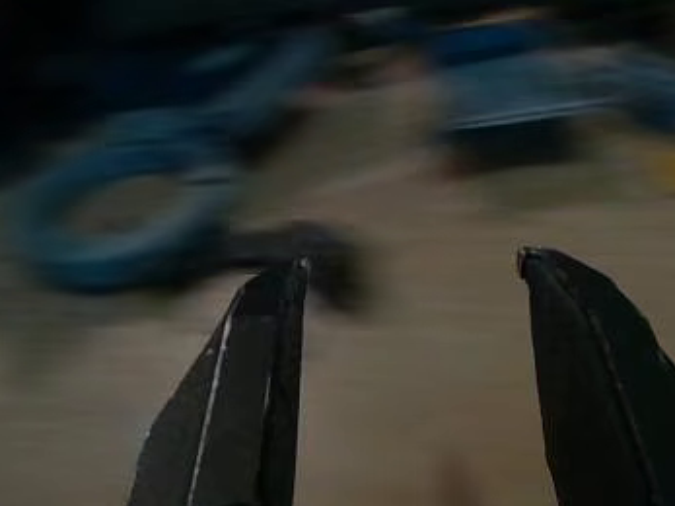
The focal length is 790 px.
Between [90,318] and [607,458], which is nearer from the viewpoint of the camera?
[607,458]

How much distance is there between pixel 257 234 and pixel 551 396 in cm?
16.5

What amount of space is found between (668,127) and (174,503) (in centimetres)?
23.5

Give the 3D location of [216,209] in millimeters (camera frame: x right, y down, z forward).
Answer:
(-39, -14, 254)

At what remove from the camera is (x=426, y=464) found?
0.173m

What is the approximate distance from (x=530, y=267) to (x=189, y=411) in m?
0.049

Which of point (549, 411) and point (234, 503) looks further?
point (549, 411)

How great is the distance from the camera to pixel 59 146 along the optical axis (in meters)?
0.297

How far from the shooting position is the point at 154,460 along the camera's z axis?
0.074 m

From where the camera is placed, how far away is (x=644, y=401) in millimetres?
76

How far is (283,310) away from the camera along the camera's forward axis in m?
0.091

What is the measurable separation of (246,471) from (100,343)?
6.62 inches

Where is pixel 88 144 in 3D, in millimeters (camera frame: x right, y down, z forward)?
(-91, -40, 286)

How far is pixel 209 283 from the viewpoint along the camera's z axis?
0.790ft

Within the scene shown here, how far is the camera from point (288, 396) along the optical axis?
0.083 metres

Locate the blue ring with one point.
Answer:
(111, 222)

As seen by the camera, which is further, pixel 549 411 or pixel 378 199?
pixel 378 199

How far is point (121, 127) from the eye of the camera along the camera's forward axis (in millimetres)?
275
